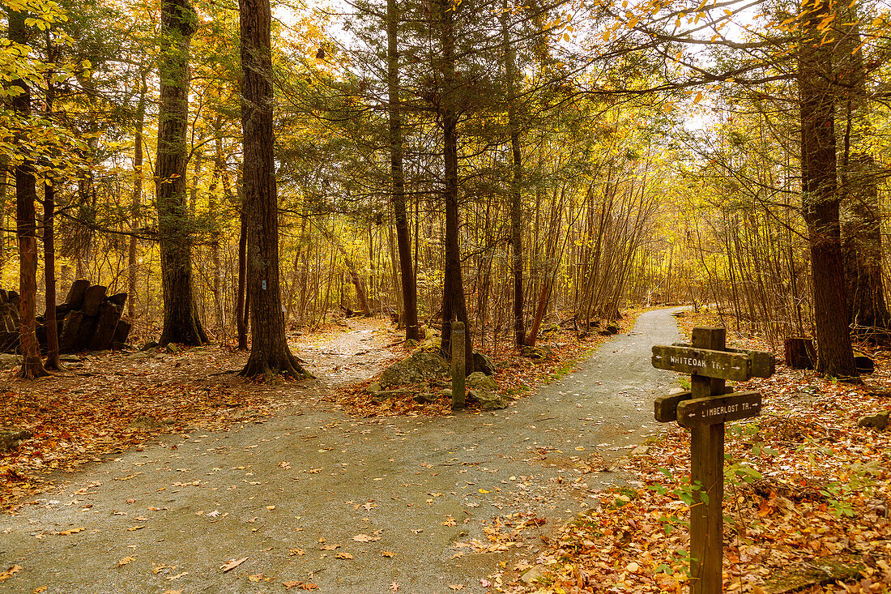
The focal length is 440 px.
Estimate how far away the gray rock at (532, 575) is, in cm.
333.6
